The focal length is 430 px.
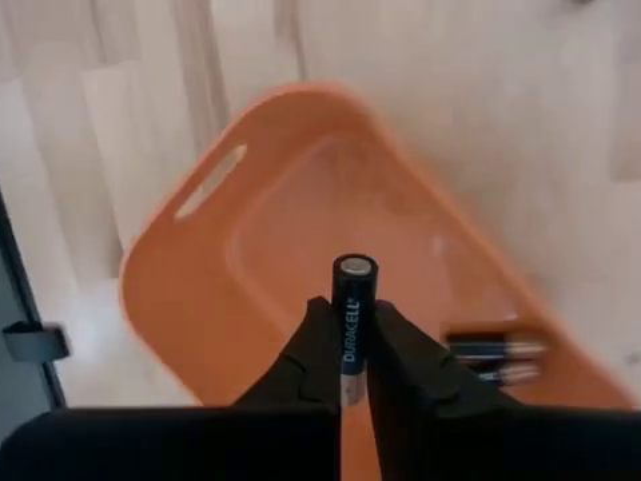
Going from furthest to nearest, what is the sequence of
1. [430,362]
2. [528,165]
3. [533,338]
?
[533,338] > [528,165] > [430,362]

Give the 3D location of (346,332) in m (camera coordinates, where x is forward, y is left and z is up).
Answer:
(0.086, -0.005, -0.018)

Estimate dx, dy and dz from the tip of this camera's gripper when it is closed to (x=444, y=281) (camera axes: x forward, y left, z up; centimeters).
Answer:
(12.6, -5.8, -0.3)

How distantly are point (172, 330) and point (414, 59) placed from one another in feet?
0.59

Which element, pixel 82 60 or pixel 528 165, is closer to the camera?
pixel 528 165

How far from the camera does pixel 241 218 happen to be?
10.10 inches

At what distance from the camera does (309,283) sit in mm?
257

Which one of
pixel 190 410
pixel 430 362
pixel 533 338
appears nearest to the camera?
pixel 190 410

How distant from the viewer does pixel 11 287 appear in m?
0.32

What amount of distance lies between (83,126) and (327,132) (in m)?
0.16

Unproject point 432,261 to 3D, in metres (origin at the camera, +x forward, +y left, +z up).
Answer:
(0.234, -0.060, -0.011)

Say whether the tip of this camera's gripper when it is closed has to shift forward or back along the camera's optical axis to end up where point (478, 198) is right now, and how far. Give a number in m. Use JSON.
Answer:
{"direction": "forward", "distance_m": 0.110}

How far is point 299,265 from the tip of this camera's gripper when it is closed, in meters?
0.15

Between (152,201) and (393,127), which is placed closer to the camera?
(393,127)

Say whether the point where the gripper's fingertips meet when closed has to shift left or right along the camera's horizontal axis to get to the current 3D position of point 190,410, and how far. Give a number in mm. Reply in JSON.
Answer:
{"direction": "left", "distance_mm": 20}

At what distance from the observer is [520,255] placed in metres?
0.22

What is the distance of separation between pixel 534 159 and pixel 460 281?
0.232ft

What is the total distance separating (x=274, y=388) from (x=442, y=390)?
2.4cm

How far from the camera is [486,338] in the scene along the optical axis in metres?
0.23

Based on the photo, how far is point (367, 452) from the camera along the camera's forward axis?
0.793 feet

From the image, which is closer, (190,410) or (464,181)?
(190,410)

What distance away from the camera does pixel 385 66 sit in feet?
0.70

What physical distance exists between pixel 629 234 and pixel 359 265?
17.3 centimetres

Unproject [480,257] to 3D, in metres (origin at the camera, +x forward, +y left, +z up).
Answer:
(0.226, -0.082, -0.009)

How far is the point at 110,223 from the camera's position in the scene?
0.29 metres

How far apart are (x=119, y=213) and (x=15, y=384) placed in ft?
0.64

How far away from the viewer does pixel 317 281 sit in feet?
0.84
